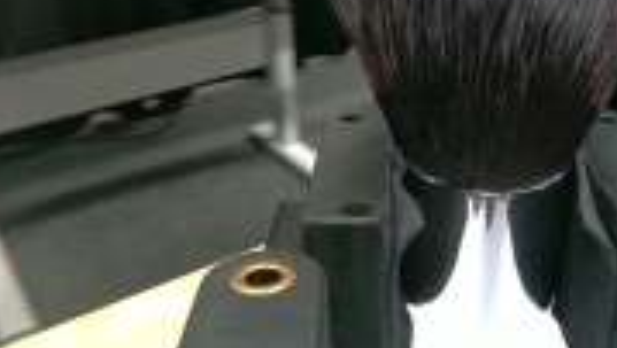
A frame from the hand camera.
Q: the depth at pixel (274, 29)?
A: 1.86 metres
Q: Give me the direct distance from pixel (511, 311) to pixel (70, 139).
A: 2.19 metres
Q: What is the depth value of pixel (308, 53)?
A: 2.56 metres
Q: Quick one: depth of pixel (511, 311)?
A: 0.10 metres
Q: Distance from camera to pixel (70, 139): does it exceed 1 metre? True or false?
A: true
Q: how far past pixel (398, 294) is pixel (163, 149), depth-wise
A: 2.02 metres
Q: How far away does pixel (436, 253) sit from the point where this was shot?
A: 0.10 metres
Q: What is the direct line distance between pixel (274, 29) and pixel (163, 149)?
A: 0.48 metres
